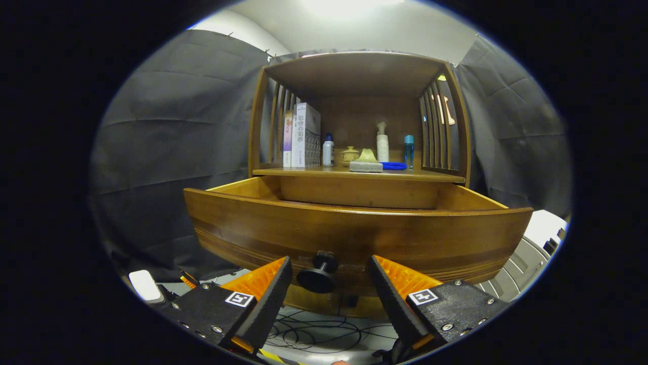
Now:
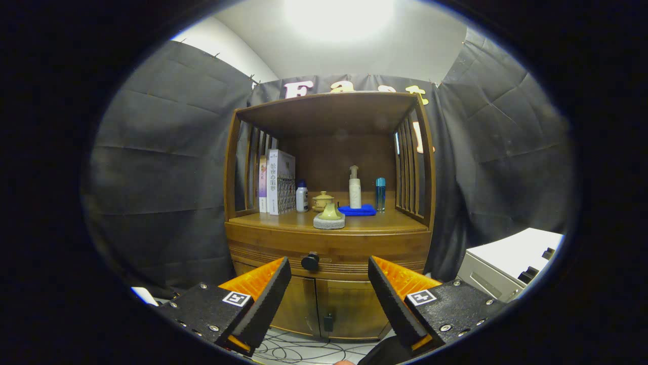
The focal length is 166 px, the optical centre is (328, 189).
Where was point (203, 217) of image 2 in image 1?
[219, 183]
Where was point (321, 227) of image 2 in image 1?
[359, 170]
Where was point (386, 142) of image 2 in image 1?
[412, 105]
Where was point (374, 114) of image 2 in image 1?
[402, 74]
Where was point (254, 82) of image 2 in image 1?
[269, 56]
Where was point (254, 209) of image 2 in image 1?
[278, 163]
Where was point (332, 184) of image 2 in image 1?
[358, 142]
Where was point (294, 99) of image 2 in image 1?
[322, 56]
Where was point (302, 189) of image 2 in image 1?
[330, 143]
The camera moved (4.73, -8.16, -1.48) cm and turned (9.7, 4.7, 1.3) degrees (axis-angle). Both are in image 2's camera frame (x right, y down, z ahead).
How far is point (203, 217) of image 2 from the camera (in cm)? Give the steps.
Match in image 1: (219, 183)
Lens distortion: too large to triangulate
Estimated depth ≈ 75.1 cm
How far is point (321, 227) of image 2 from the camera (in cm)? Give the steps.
Match in image 1: (359, 170)
Lens distortion: too large to triangulate
Estimated depth ≈ 35.9 cm
